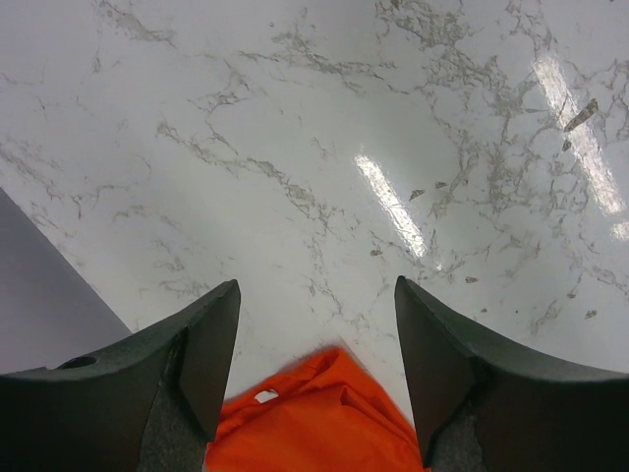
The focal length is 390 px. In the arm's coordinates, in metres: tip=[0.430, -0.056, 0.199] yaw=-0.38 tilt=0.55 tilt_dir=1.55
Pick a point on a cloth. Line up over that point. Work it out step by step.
Cloth: pixel (324, 417)
Spot straight below the gripper: (366, 180)
Offset right in the image ≈ -0.031 m
Offset up in the image ≈ -0.232 m
Image right, in the arm's axes = (cos(yaw), sin(yaw)) = (cos(-0.38), sin(-0.38)) = (0.929, -0.371)
Image up, in the arm's axes = (-sin(yaw), cos(yaw)) = (0.371, 0.929)
Move = offset right × image right + offset up × image up = -0.031 × (0.929, -0.371) + (-0.232) × (0.371, 0.929) = (-0.115, -0.204) m
Target = tip + move = (0.430, -0.056) + (-0.115, -0.204) = (0.315, -0.260) m
Distance to move = √((-0.115)² + (-0.204)²) = 0.234 m
Lined up to begin with (within 0.02 m)? 0.234 ≥ 0.02, so no
